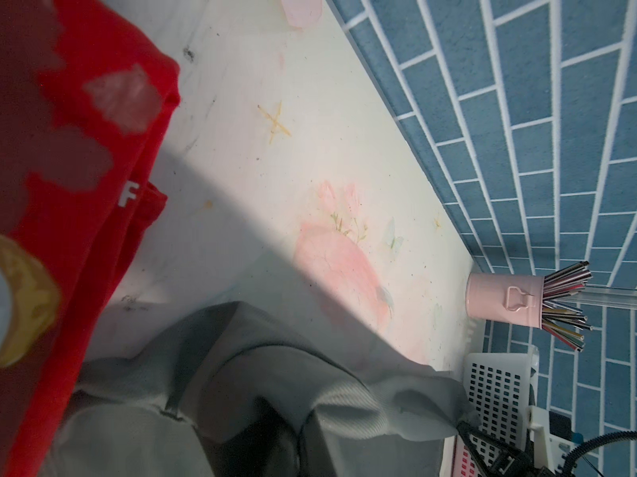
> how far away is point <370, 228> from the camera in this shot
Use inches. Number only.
11.5
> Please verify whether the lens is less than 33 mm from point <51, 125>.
no
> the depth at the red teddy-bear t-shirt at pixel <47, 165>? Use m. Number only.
0.068
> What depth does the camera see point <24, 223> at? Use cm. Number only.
6.4
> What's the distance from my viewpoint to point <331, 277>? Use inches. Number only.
9.4
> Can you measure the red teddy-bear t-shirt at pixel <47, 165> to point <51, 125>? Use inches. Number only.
0.4
